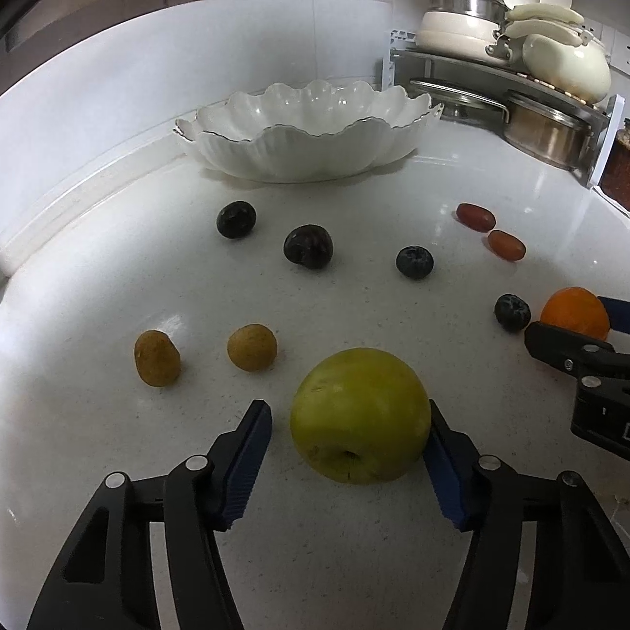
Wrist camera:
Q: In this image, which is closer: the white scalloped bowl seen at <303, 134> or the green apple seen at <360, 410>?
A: The green apple.
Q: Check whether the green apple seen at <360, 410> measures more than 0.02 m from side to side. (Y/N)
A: Y.
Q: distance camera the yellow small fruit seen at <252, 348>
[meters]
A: Approximately 0.127 m.
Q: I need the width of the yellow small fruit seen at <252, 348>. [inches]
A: Approximately 0.9 in.
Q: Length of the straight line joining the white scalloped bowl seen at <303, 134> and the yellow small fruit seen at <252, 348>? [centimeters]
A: Approximately 14.4 cm.
